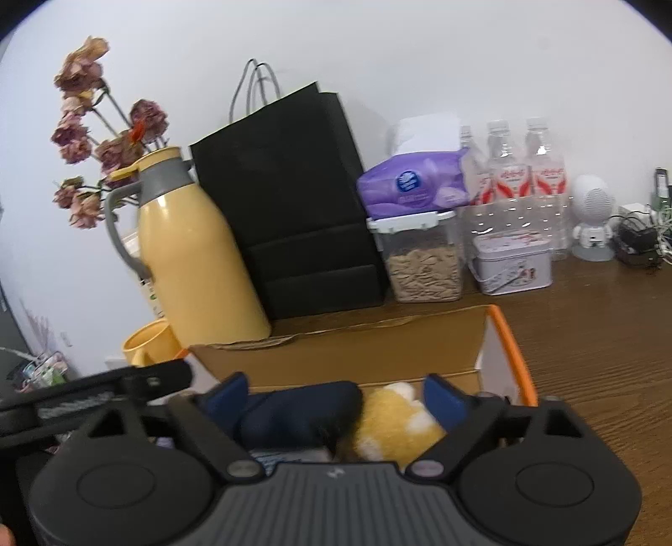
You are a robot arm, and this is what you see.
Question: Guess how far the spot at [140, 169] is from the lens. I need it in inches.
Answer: 12.7 inches

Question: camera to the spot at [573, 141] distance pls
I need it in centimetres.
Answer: 34.5 centimetres

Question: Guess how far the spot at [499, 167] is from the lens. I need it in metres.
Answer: 0.383 metres

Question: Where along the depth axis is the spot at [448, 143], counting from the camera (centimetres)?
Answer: 34.3 centimetres

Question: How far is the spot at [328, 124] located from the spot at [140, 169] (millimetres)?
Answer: 254 millimetres

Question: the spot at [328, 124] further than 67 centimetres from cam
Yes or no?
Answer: no

